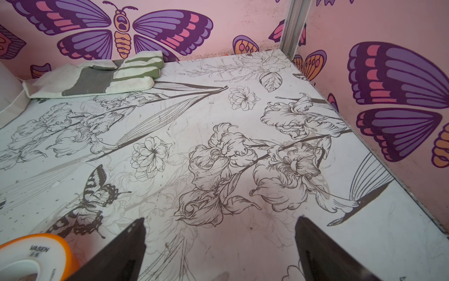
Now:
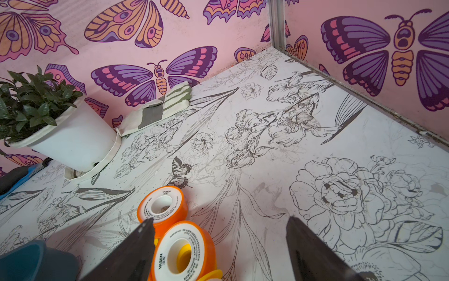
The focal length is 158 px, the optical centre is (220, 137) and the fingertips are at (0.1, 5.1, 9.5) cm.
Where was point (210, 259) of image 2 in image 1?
out of view
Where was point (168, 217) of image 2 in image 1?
out of view
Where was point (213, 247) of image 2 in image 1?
out of view
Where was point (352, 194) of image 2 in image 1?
out of view
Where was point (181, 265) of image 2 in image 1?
out of view
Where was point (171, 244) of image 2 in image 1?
out of view
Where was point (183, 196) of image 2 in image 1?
[72, 263]
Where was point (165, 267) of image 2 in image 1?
out of view
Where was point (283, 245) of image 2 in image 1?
out of view
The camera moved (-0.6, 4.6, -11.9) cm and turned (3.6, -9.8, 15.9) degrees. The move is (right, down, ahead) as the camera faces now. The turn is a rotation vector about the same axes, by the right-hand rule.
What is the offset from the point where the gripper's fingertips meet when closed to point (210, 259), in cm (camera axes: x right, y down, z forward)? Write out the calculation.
Match in image 1: out of view, so can't triangulate
Estimated depth ≈ 17.7 cm
Right of the camera ≈ -1.2 cm
Down from the camera ≈ 12.8 cm
Offset = (right, down, depth) - fingertips = (-1.2, 12.8, 17.7) - (0.1, 5.1, 9.5) = (-1.3, 7.7, 8.2) cm
Would closing now pinch that exact spot? no
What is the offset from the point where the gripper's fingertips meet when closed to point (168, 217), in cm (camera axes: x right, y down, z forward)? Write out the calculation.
Match in image 1: out of view, so can't triangulate
Estimated depth ≈ 22.5 cm
Right of the camera ≈ -7.5 cm
Down from the camera ≈ 10.5 cm
Offset = (right, down, depth) - fingertips = (-7.5, 10.5, 22.5) - (0.1, 5.1, 9.5) = (-7.6, 5.4, 13.0) cm
Would closing now pinch that exact spot? no
